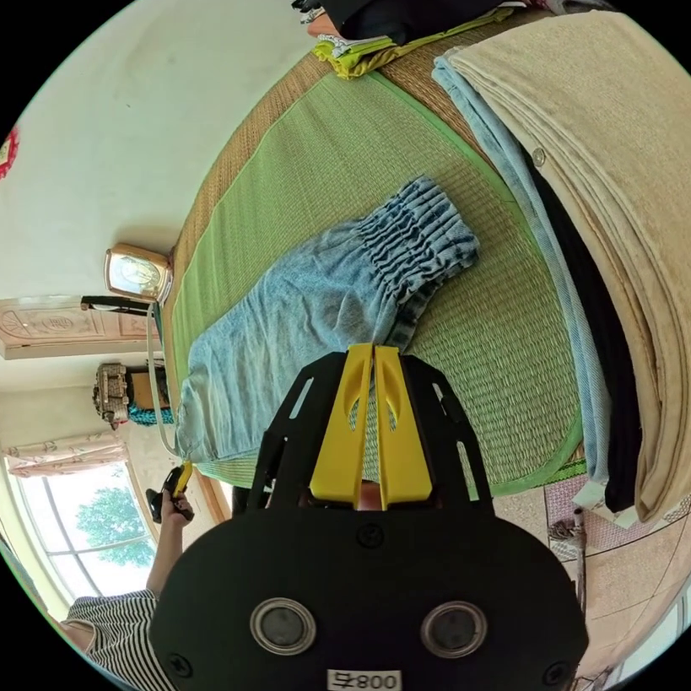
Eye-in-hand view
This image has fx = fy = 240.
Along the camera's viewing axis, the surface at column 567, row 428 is 12 cm out.
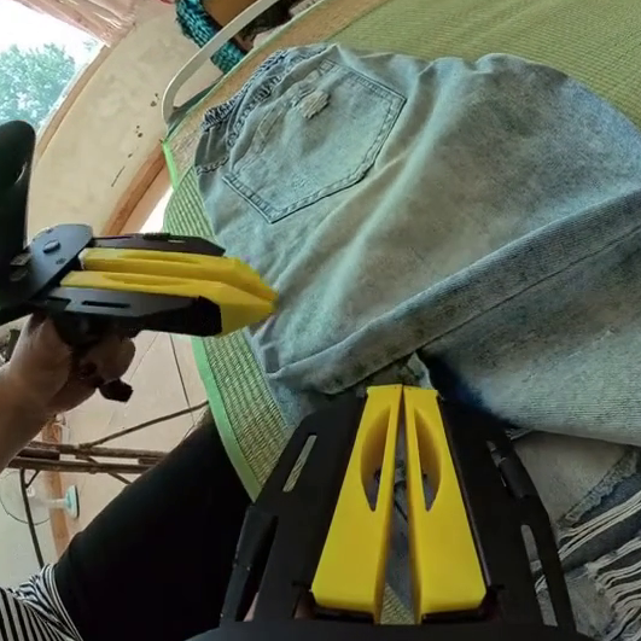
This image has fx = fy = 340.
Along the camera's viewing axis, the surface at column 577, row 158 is 18 cm out.
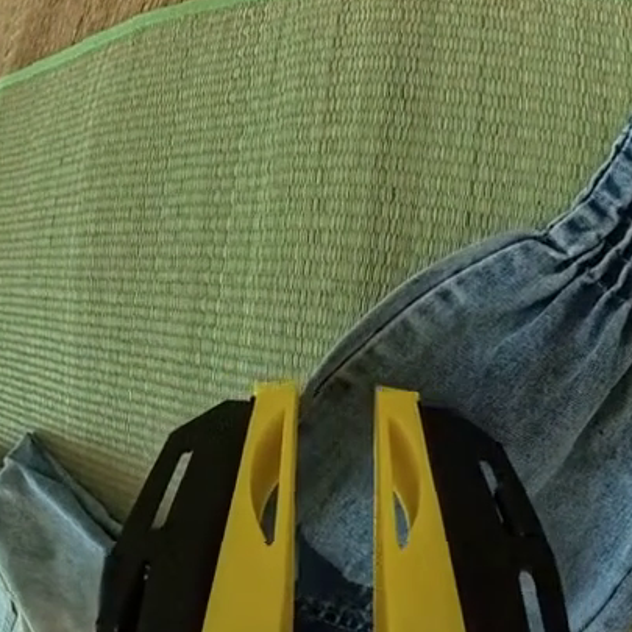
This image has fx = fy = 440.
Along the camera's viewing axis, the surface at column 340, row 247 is 21 cm out.
